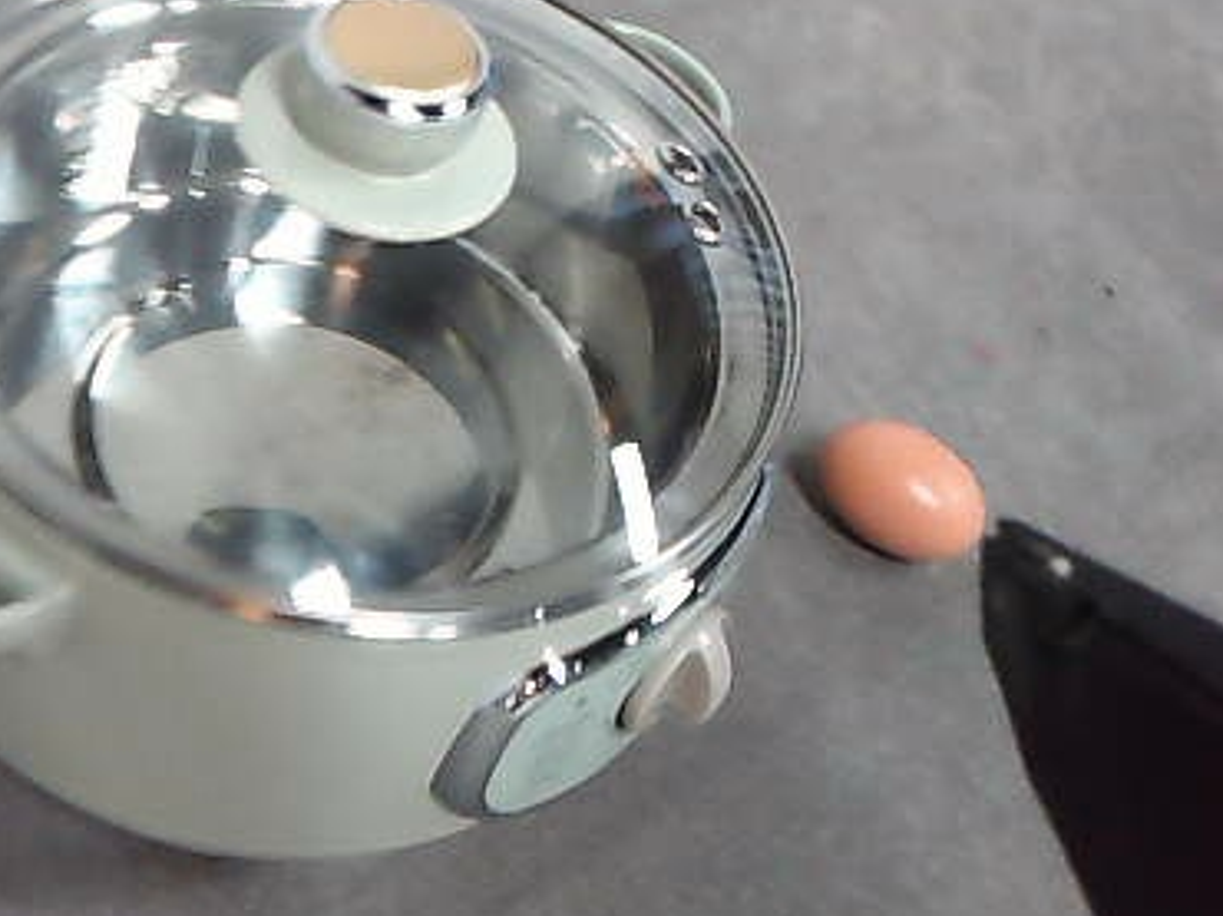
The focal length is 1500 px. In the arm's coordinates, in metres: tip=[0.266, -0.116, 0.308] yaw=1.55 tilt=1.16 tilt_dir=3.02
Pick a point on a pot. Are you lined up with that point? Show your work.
Pot: at (289, 643)
Going straight down, the gripper lands: below the image
Error right in the image ≈ -0.003 m
Error up in the image ≈ 0.093 m
Image right, in the arm's axes = (cos(yaw), sin(yaw)) = (cos(1.55), sin(1.55)) = (0.021, 1.000)
Image up, in the arm's axes = (-sin(yaw), cos(yaw)) = (-1.000, 0.021)
Move = error right · image right + error up · image up = -0.003 · (0.021, 1.000) + 0.093 · (-1.000, 0.021) = (-0.093, -0.001) m
New position = tip + move = (0.266, -0.116) + (-0.093, -0.001) = (0.173, -0.117) m
Length of the move = √((-0.093)² + (-0.001)²) = 0.093 m
Lined up (within 0.02 m)? 0.093 ≥ 0.02, so no
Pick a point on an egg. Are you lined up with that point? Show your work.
Egg: at (907, 487)
Going straight down, the gripper lands: below the image
Error right in the image ≈ 0.210 m
Error up in the image ≈ 0.239 m
Image right, in the arm's axes = (cos(yaw), sin(yaw)) = (cos(1.55), sin(1.55)) = (0.021, 1.000)
Image up, in the arm's axes = (-sin(yaw), cos(yaw)) = (-1.000, 0.021)
Move = error right · image right + error up · image up = 0.210 · (0.021, 1.000) + 0.239 · (-1.000, 0.021) = (-0.235, 0.215) m
New position = tip + move = (0.266, -0.116) + (-0.235, 0.215) = (0.031, 0.099) m
Length of the move = √((-0.235)² + 0.215²) = 0.319 m
Lined up (within 0.02 m)? 0.319 ≥ 0.02, so no
